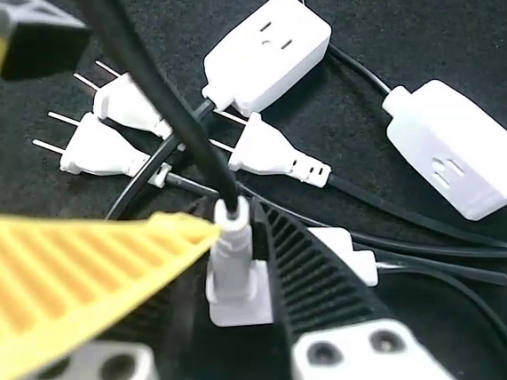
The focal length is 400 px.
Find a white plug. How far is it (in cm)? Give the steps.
Location: (464, 154)
Edges: (423, 176), (484, 113)
Size in the image = sqrt((484 - 423)**2 + (176 - 113)**2) = 88 px
Real size ~ 3.1 cm
Distance from the camera = focal length * real size / size in the image = 400 * 3.1 / 88 = 14.1 cm
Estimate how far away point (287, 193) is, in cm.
15.9
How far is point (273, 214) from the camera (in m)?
0.121
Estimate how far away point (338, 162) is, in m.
0.163
